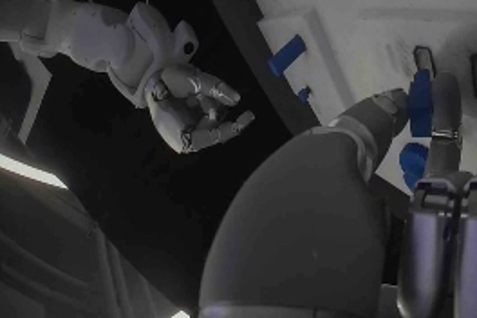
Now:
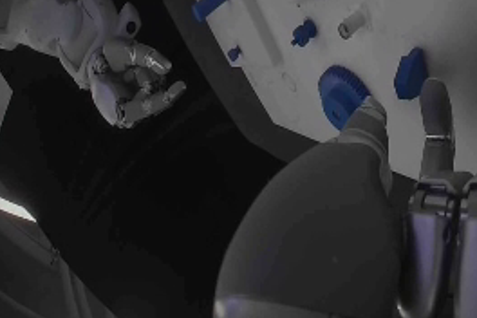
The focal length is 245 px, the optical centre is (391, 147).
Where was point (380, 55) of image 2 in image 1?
[471, 158]
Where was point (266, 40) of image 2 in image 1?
[345, 97]
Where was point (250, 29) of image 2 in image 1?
[326, 81]
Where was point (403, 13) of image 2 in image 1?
out of view
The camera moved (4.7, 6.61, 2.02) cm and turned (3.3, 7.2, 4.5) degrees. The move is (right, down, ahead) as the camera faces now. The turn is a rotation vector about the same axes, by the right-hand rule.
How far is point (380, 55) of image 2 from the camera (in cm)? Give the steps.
Same point in image 1: (471, 158)
Lens distortion: too large to triangulate
Depth by eye ≈ 16.9 cm
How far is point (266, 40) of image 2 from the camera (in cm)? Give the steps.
Same point in image 1: (345, 97)
Lens distortion: too large to triangulate
Depth by eye ≈ 22.8 cm
